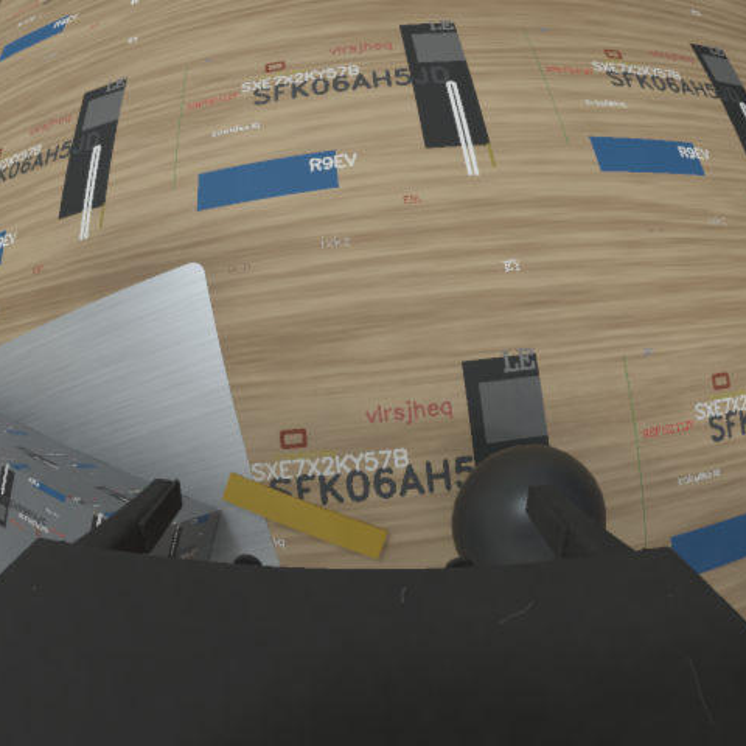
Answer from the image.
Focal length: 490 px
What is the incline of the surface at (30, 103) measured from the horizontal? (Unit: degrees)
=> 0°
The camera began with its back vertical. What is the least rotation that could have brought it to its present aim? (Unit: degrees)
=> 80°
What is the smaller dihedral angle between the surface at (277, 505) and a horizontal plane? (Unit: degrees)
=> 0°
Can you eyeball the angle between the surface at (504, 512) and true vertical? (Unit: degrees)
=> 54°
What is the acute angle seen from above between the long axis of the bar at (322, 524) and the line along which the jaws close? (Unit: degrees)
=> 18°
